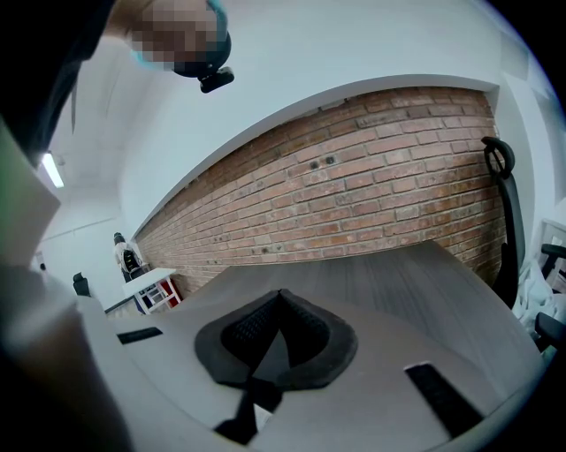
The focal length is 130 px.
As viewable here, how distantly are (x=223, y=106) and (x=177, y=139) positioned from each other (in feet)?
1.464

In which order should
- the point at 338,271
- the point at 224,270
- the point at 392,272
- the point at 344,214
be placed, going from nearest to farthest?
the point at 392,272
the point at 338,271
the point at 344,214
the point at 224,270

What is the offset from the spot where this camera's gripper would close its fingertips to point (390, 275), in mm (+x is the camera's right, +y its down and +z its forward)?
(362, 123, 248)

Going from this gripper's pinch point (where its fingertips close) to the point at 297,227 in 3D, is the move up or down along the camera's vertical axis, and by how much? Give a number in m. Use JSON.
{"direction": "up", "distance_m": 0.032}

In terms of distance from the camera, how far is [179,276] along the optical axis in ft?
4.560

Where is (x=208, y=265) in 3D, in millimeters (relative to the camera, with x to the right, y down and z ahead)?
(-635, 362, 1024)

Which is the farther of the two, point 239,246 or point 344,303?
point 239,246

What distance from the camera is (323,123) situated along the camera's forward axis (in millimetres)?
483

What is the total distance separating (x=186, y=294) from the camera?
1480 millimetres

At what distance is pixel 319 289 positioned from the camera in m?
0.435

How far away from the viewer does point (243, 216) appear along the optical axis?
2.475ft

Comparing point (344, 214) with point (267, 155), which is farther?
point (267, 155)

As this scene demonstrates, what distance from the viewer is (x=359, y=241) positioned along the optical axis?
1.792 feet

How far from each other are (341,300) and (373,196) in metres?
0.417

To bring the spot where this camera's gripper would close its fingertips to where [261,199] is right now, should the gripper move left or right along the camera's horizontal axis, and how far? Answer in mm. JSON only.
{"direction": "left", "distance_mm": 106}

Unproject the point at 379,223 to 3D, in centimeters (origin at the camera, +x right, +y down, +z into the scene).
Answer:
(41.1, 0.4, 49.6)

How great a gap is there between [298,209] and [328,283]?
13.64 inches

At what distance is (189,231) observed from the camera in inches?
40.25

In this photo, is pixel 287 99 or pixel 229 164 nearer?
pixel 287 99

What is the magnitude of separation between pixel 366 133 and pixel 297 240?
573mm

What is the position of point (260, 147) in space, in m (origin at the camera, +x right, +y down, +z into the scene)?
(-0.113, -0.378, 0.615)

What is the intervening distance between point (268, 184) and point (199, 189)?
0.565m

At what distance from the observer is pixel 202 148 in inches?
23.28

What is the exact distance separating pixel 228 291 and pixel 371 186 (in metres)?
0.791

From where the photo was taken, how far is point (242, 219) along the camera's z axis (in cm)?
76.2

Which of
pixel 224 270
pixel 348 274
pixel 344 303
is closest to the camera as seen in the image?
pixel 344 303

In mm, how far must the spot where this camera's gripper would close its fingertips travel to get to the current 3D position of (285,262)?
634
